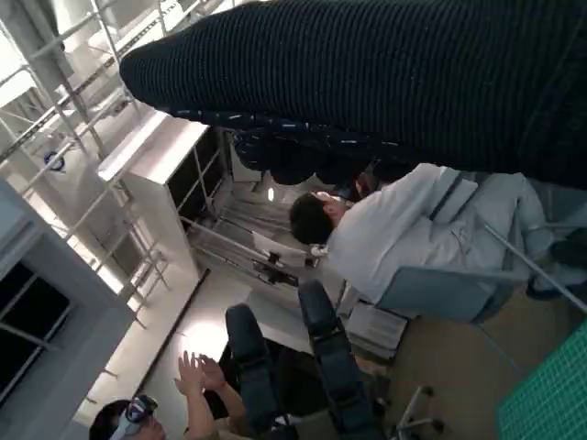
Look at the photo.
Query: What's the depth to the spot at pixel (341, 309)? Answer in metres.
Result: It's roughly 4.450 m from the lens.
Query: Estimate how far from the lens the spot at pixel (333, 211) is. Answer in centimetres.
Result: 154.5 cm, roughly.
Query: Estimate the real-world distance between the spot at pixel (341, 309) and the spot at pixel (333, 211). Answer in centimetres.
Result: 314.3 cm
